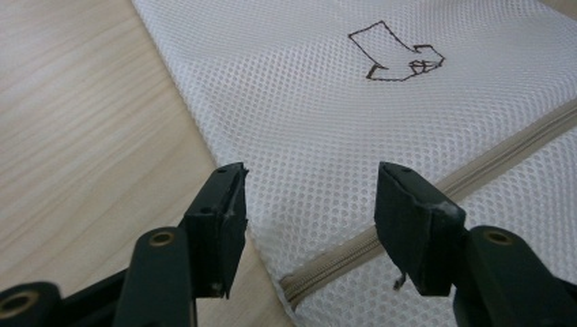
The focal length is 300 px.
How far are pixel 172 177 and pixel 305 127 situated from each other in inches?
3.10

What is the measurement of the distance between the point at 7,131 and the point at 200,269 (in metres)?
0.166

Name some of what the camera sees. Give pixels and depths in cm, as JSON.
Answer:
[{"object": "beige zipper", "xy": [464, 181], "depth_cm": 15.4}]

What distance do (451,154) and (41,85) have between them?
244 millimetres

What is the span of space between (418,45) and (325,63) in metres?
0.074

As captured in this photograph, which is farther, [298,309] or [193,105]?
[193,105]

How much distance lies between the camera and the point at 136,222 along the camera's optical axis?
141 mm

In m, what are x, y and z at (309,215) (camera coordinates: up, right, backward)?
(-0.025, 0.010, -0.144)

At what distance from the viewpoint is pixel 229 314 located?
0.125 meters

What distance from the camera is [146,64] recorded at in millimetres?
192

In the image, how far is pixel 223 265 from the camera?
72 millimetres

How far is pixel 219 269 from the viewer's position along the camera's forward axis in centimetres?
7.1

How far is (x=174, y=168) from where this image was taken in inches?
6.17

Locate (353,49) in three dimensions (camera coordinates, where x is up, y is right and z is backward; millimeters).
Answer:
(81, 46, -210)

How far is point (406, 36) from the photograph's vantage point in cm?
22.0

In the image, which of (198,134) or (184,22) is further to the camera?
(184,22)

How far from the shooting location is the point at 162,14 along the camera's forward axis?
0.717 ft

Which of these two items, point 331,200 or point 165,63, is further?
point 165,63
